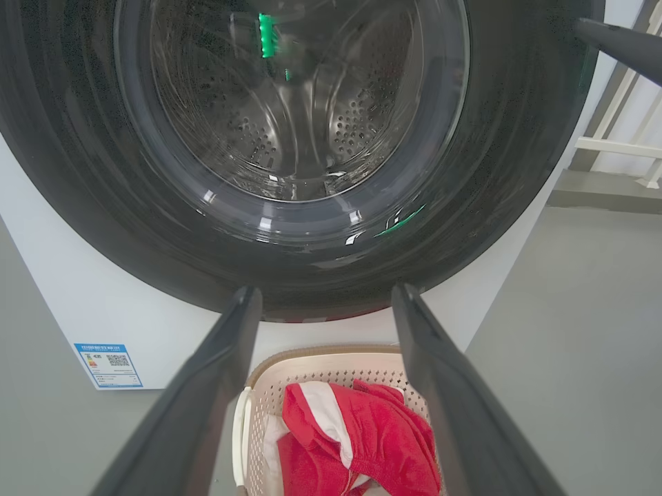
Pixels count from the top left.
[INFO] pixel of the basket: (326, 357)
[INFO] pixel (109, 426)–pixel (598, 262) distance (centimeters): 146.8
